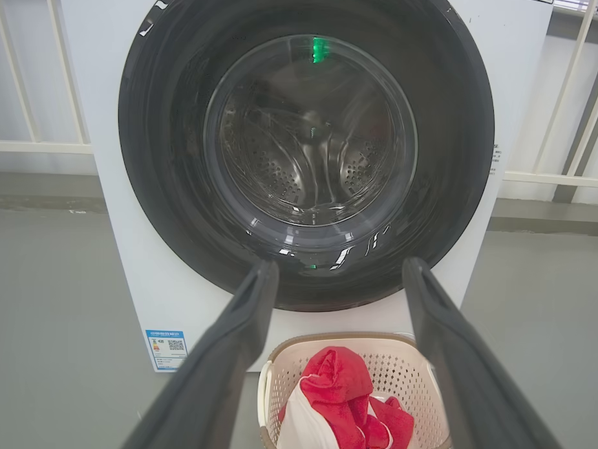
Give me the range from the camera to the surface at [149, 98]. -> 40.6 centimeters, roughly.
Could you estimate how far the surface at [517, 213] is from the camera? -> The depth is 135.5 centimeters.
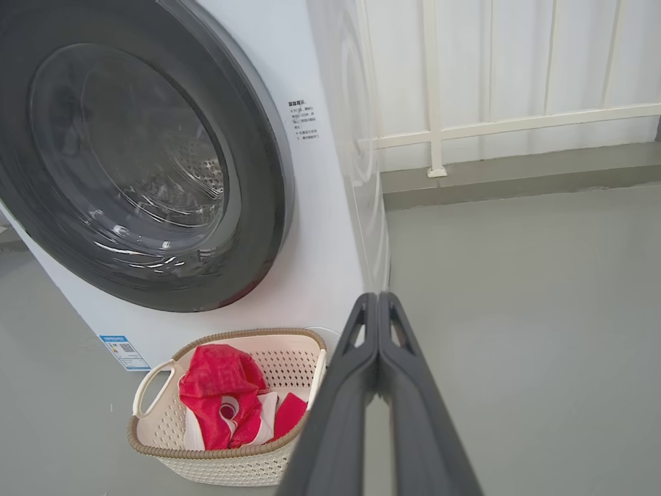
Give me the range from the camera to the surface at [575, 251]. -> 86.3 centimeters, roughly.
Could you estimate how far the surface at [138, 325] is from the camera? -> The depth is 71.2 centimeters.
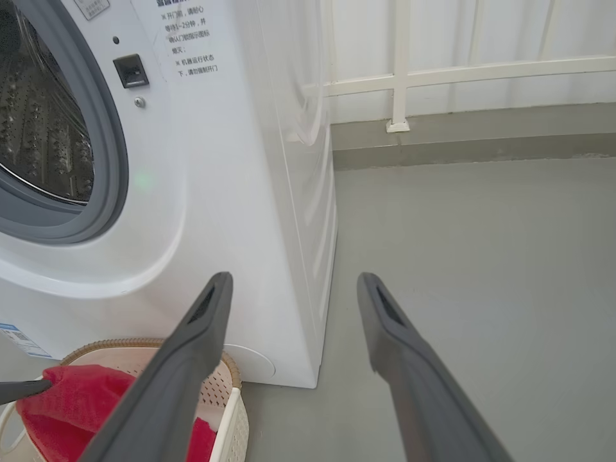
Give me the range from the camera to the surface at [300, 138]. -> 38.1 centimeters, roughly.
Could you estimate how far the surface at [155, 318] is from the camera? -> The depth is 40.9 centimeters.
